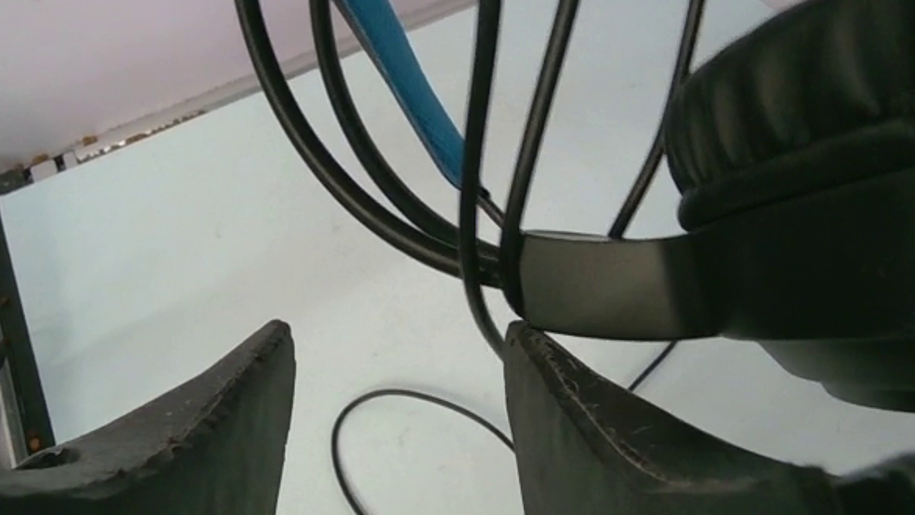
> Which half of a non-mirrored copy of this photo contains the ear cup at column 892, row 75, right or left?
Right
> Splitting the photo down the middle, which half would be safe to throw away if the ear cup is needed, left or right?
Left
